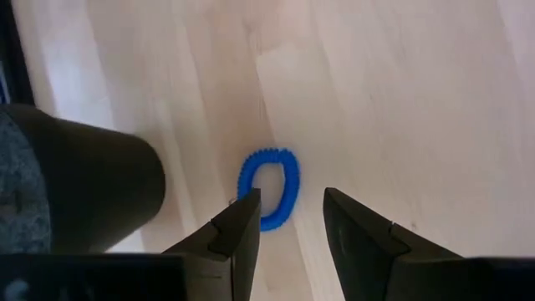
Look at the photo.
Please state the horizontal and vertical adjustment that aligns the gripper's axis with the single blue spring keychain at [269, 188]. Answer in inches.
0.4 in to the left; 1.3 in down
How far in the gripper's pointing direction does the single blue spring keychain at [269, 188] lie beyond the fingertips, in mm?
About 75 mm
